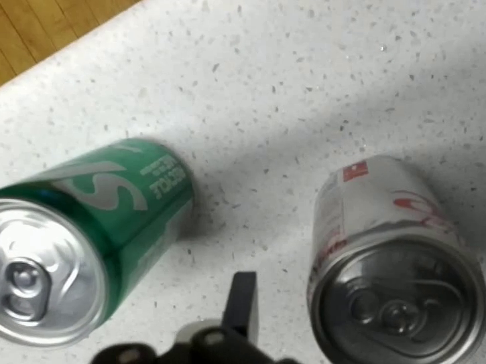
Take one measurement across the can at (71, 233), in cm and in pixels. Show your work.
Physical size ~ 4.9 cm
Endpoints: (20, 182), (129, 291)
Size in the image = sqrt((129 - 20)**2 + (291 - 182)**2) = 154 px
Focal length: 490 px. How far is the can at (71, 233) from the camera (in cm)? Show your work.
Depth = focal length * physical size / size in the image = 490 * 4.9 / 154 = 15.6 cm
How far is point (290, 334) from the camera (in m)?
0.279
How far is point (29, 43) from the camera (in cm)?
111.7
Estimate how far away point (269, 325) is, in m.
0.278
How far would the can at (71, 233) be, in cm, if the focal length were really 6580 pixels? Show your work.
Depth = focal length * physical size / size in the image = 6580 * 4.9 / 154 = 209.4 cm
